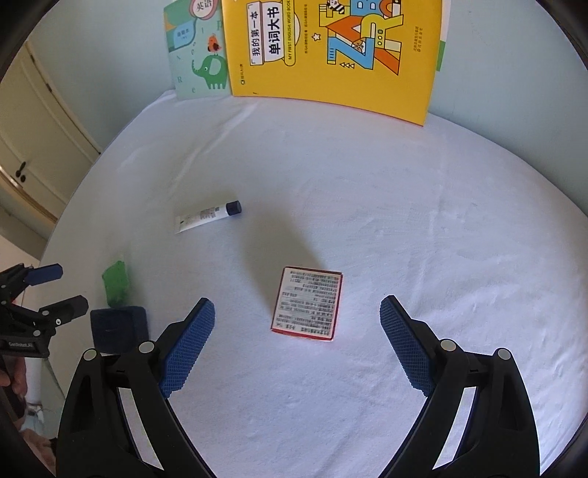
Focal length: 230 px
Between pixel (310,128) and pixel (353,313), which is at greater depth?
pixel (310,128)
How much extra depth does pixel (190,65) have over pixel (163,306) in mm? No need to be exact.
129
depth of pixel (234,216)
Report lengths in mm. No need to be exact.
221
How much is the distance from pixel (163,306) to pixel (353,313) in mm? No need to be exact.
178
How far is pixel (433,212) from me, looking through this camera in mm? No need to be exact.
193
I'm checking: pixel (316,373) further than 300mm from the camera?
no
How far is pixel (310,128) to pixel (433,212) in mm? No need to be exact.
182
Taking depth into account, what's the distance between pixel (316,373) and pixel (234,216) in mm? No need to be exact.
163
